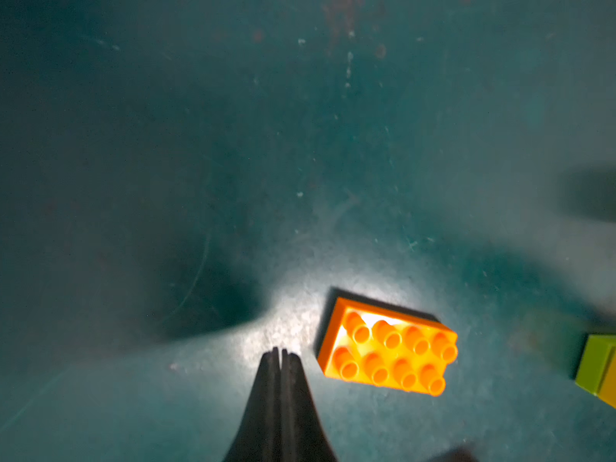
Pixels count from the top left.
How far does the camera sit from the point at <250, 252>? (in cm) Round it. 11 cm
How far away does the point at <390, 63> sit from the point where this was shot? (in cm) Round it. 11 cm
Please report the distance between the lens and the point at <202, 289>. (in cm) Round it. 10 cm
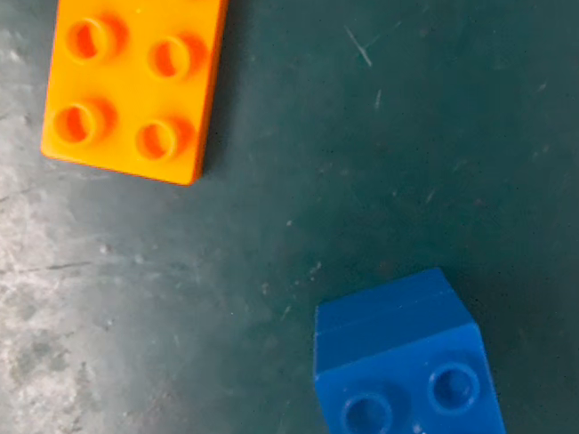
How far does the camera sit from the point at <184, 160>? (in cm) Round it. 13 cm
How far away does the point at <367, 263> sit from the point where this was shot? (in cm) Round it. 15 cm
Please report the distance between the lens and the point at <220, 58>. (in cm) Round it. 14 cm
